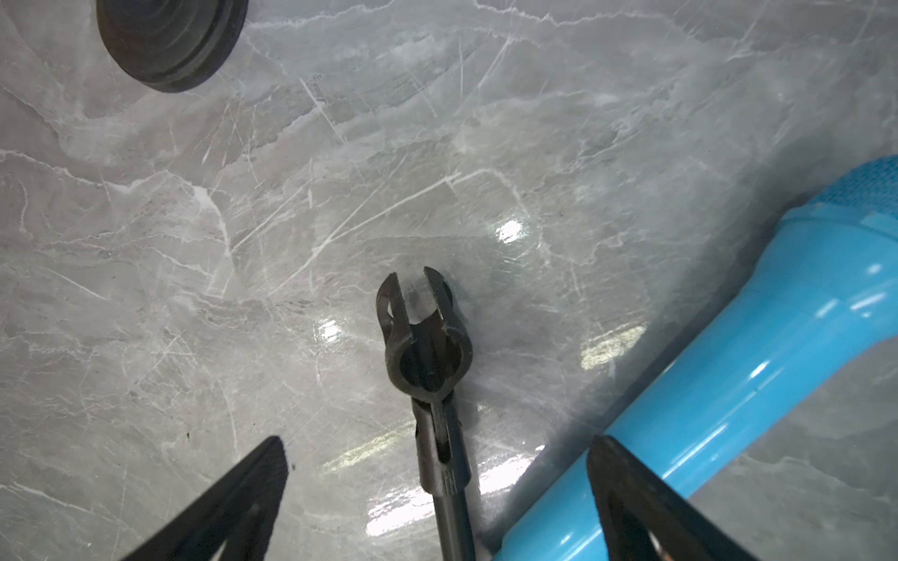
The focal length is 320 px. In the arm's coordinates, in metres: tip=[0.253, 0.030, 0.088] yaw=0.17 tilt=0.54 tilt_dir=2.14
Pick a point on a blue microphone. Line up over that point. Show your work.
Blue microphone: at (812, 310)
Spot straight below the gripper: (474, 378)
Offset right in the picture: about 0.122 m
Offset up in the picture: about 0.040 m
Picture right, in the arm's axes = (cos(yaw), sin(yaw)) = (cos(0.17), sin(0.17)) = (0.986, 0.169)
Picture up, in the arm's axes = (-sin(yaw), cos(yaw)) = (-0.169, 0.986)
Move = offset right * picture right + offset up * picture up = 0.122 * (0.986, 0.169) + 0.040 * (-0.169, 0.986) = (0.114, 0.060) m
Target = tip + move = (0.253, 0.030) + (0.114, 0.060) = (0.367, 0.090) m
Length of the move = sqrt(0.114^2 + 0.060^2) = 0.129 m
Lined up before the move (within 0.02 m)? 0.129 >= 0.02, so no
